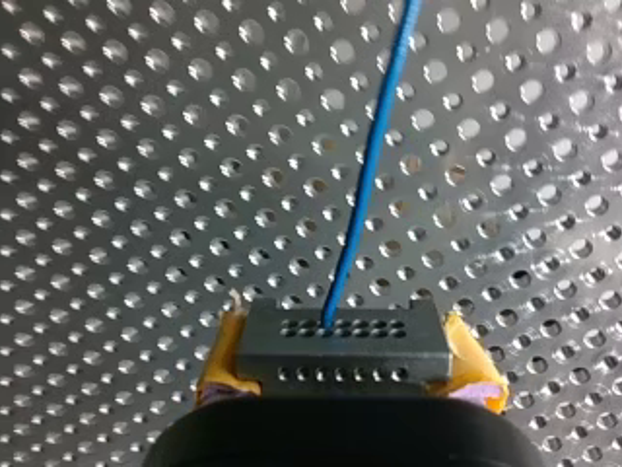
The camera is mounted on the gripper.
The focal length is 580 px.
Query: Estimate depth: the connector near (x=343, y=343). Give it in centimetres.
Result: About 11.6 centimetres
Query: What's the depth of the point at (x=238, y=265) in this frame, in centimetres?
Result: About 28.7 centimetres
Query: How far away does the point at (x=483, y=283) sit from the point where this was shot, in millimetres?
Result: About 266 millimetres
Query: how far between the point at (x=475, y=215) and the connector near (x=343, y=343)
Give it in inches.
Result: About 6.3 inches
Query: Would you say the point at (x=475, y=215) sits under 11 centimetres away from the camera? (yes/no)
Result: No
